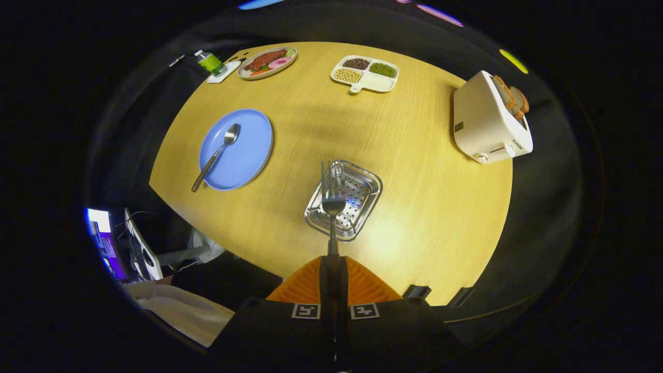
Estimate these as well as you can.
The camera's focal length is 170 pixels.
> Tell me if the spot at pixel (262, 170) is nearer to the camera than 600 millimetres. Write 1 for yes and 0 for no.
1
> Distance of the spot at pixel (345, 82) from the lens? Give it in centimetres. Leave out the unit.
31.0
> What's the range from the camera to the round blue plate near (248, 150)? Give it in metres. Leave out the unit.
0.315
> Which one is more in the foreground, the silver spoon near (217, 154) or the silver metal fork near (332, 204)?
silver metal fork
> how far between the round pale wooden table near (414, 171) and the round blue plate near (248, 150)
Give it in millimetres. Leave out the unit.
336
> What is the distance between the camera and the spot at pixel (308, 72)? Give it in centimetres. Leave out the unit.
34.0
